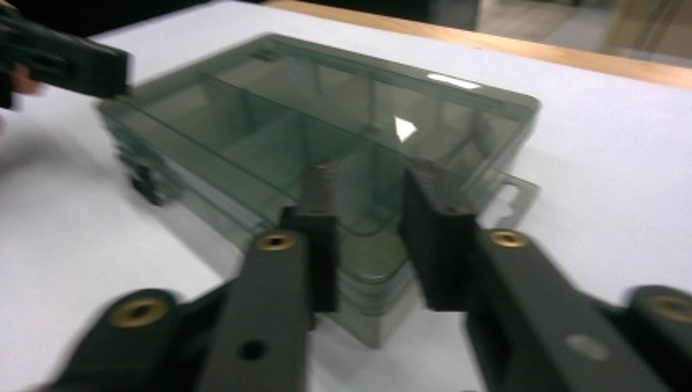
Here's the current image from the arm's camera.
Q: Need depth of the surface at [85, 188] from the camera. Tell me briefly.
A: Relative to the camera, the surface at [85, 188] sits at a depth of 8.4 inches.
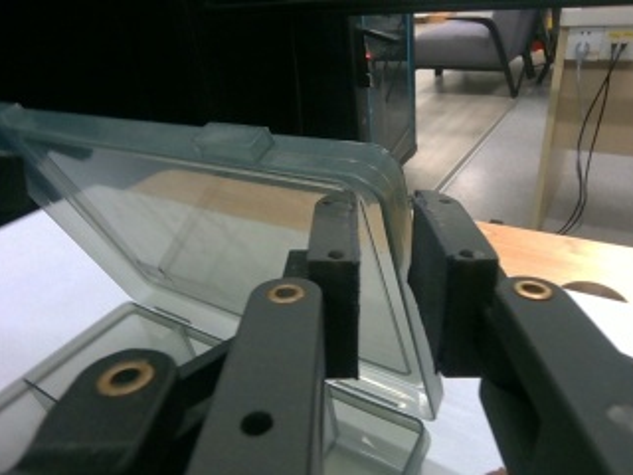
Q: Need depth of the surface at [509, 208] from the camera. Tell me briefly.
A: Relative to the camera, the surface at [509, 208] sits at a depth of 65.6 inches.
